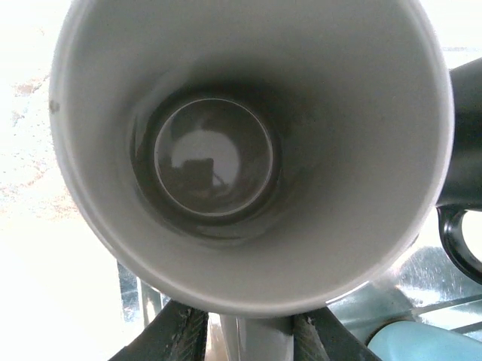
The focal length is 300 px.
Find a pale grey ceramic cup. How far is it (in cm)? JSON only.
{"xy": [253, 148], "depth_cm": 16.0}
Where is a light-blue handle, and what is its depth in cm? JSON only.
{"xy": [404, 340], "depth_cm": 17.2}
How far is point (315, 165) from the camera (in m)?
0.118
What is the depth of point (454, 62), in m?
0.203
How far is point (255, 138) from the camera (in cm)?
16.0
